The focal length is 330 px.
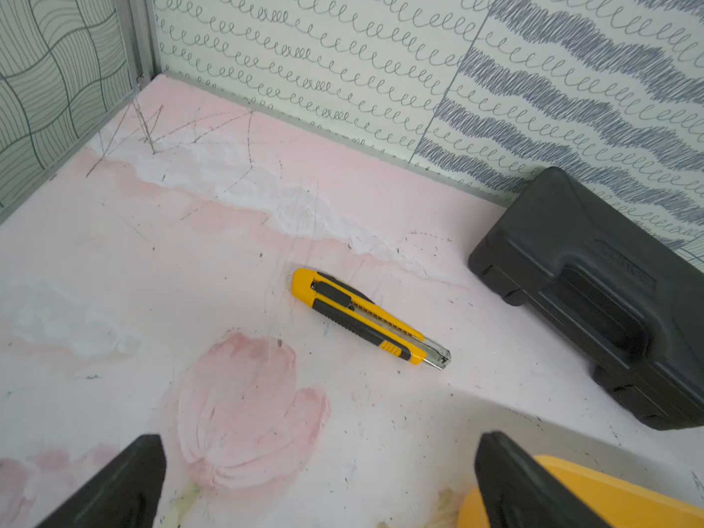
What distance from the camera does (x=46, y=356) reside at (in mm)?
220

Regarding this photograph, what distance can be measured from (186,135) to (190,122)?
2.4cm

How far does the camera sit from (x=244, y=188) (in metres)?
0.358

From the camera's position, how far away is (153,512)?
0.283 ft

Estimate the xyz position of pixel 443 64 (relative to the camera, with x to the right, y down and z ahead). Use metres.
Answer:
(0.104, -0.216, 0.398)

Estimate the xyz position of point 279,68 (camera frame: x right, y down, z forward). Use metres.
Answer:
(-0.098, -0.240, 0.431)

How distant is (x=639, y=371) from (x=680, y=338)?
0.170ft

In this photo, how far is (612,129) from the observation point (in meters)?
0.416

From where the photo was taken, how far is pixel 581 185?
0.431 m

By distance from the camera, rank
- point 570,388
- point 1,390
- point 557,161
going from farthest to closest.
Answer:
point 557,161
point 570,388
point 1,390

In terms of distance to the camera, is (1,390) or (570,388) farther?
(570,388)

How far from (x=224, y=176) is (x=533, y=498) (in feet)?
1.196

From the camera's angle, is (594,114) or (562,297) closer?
(562,297)

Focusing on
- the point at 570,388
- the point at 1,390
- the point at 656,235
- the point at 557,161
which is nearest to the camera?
the point at 1,390

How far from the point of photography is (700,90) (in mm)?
378

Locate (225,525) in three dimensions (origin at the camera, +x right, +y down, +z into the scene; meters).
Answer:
(-0.081, 0.156, 0.205)

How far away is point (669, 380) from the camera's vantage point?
1.009 feet

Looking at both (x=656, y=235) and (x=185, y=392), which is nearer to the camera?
(x=185, y=392)

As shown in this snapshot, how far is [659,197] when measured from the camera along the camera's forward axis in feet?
1.509

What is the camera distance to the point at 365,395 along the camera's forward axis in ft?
0.913

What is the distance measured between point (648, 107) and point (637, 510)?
0.371 m

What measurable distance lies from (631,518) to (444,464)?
13.8 centimetres

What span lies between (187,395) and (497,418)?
25.8 centimetres
